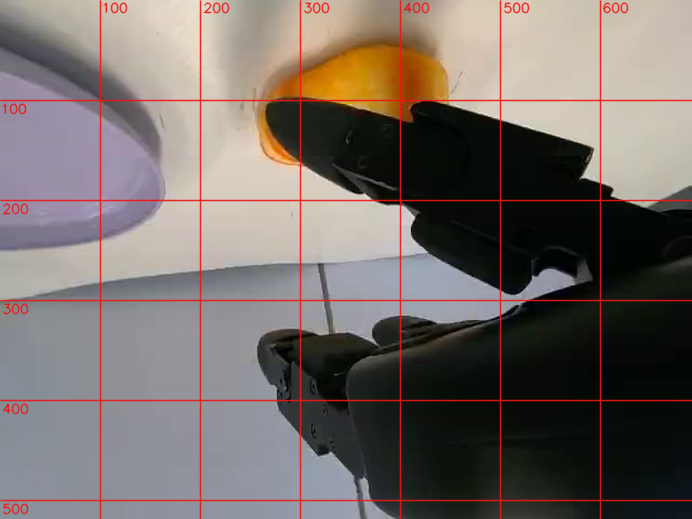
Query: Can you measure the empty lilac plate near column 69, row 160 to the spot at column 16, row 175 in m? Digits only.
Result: 0.036
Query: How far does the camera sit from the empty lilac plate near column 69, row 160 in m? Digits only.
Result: 0.242
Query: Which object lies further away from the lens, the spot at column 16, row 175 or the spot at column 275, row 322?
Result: spot at column 275, row 322
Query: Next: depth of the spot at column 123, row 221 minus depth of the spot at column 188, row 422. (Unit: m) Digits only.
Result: -0.155
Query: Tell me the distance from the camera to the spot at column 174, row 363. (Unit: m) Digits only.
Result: 0.468
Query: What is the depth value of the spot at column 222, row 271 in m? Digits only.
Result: 0.514
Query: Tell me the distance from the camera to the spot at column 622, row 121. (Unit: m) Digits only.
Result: 0.320
